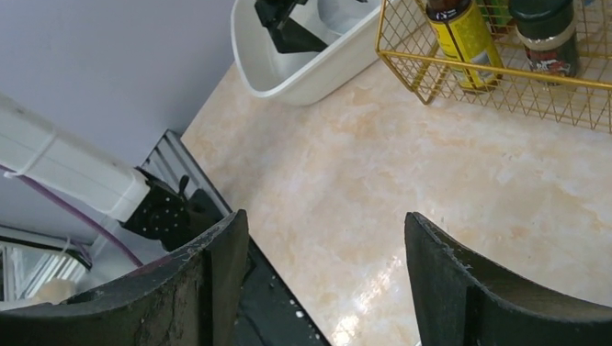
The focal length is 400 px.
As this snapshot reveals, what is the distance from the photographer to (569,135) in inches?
13.43

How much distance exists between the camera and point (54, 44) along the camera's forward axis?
64.1cm

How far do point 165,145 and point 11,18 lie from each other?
0.301 metres

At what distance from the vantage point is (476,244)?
1.188ft

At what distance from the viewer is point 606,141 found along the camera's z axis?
1.050 ft

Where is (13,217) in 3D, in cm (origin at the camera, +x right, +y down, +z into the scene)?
(-51.4, 7.7, 73.7)

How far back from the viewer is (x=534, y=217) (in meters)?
0.337

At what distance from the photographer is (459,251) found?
0.102 m

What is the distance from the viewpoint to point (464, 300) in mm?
80

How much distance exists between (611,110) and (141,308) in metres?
0.399

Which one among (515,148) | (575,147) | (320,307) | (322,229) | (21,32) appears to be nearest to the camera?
(575,147)

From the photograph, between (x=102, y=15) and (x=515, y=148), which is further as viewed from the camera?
(x=102, y=15)

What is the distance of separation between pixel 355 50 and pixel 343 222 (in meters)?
0.212

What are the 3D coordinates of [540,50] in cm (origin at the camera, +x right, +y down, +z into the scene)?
(17.4, -9.1, 27.8)

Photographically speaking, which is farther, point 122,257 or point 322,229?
point 122,257

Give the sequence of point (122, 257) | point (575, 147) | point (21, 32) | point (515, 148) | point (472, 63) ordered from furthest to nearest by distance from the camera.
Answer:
point (122, 257) > point (21, 32) > point (515, 148) > point (575, 147) > point (472, 63)

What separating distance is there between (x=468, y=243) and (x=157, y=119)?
2.075ft

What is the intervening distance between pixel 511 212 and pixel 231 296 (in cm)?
31.0

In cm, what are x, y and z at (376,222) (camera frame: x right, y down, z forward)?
(7.9, 5.5, 43.9)

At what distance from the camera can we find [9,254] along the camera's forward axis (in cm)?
106.6

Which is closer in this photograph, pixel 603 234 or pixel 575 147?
pixel 603 234

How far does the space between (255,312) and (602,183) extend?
0.397 m

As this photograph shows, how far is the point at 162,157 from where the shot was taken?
0.786 metres
